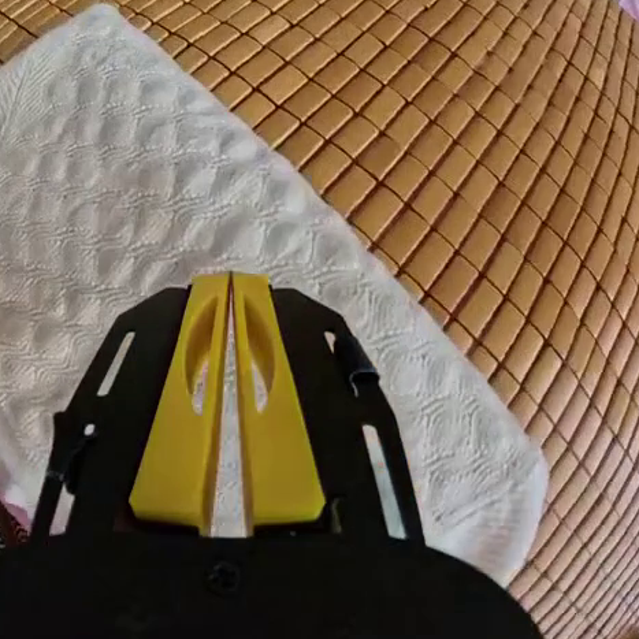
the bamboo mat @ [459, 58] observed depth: 269 millimetres.
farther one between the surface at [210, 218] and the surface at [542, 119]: The surface at [542, 119].
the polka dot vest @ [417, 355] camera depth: Not in frame.
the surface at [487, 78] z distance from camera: 271 millimetres.
